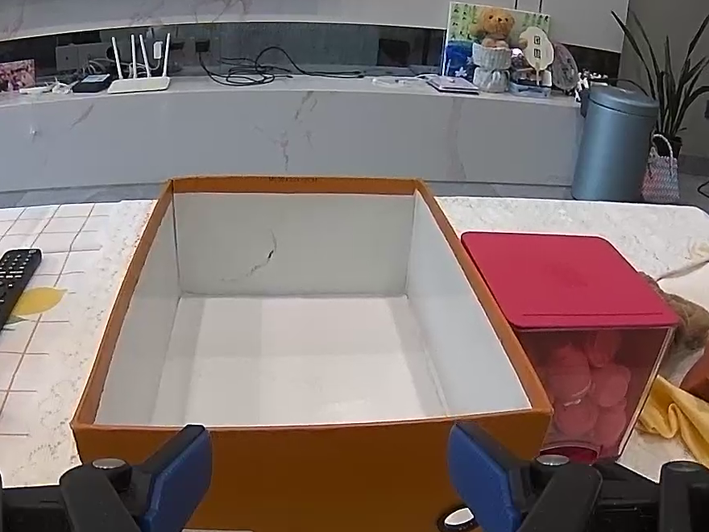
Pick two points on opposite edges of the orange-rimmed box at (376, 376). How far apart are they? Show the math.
Physical span ~ 21.9 cm
Endpoints: (89, 375), (537, 378)
Span in pixels = sqrt((537 - 89)**2 + (378 - 375)**2) = 448 px
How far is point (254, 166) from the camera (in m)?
1.902
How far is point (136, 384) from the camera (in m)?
0.354
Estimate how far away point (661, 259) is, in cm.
66.6
